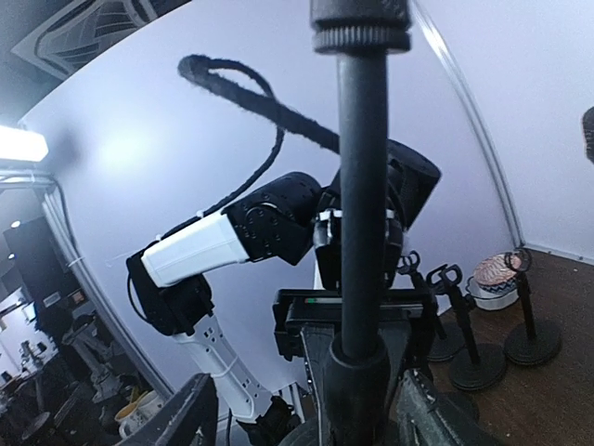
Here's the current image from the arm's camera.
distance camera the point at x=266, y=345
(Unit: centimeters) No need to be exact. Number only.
70
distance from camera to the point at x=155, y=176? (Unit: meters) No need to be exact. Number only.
0.61
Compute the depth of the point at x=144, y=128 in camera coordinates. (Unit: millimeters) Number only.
597
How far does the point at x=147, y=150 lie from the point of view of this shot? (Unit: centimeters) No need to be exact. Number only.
60
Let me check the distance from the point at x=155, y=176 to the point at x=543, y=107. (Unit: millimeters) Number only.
833
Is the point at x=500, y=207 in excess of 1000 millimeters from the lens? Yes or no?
No.
